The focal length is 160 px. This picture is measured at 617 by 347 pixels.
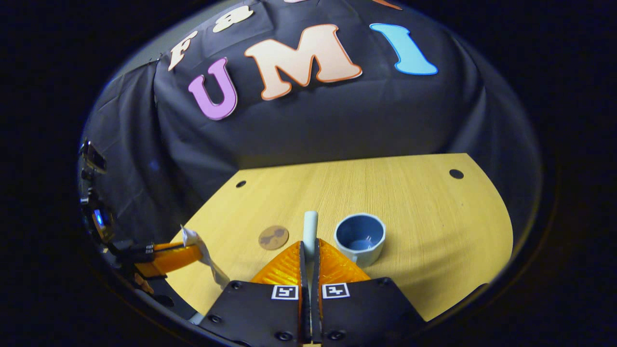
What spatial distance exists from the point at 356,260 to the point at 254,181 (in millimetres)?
570

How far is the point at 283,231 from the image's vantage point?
0.365m

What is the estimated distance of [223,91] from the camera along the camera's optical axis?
1.497 ft

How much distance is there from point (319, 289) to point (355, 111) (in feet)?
1.762

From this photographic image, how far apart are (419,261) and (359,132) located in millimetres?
486

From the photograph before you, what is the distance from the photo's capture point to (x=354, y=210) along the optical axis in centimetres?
37.7

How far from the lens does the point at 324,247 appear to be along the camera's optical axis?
0.122 metres

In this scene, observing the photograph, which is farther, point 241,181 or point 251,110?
point 241,181

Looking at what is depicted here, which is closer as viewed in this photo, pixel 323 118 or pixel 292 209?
pixel 292 209

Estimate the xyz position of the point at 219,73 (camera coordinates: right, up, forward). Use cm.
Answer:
(-35.7, 47.0, 39.7)

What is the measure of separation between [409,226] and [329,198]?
9.59 inches

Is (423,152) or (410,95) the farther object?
(423,152)

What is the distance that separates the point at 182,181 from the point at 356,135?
91.8 centimetres

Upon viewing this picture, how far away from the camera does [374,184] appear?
0.443m

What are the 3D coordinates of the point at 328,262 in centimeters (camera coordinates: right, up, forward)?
(1.4, -7.1, 9.8)

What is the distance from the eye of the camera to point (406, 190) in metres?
0.375

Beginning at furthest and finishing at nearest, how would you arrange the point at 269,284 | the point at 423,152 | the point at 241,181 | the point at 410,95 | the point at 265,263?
the point at 241,181, the point at 423,152, the point at 410,95, the point at 265,263, the point at 269,284

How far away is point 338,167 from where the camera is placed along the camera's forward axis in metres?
0.589

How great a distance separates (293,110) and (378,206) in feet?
1.495

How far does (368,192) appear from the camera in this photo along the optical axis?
422mm

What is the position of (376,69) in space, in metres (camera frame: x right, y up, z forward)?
(0.216, 0.391, 0.341)

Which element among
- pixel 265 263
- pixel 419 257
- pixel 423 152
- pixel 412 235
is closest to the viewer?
pixel 419 257

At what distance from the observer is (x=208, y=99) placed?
0.459 m
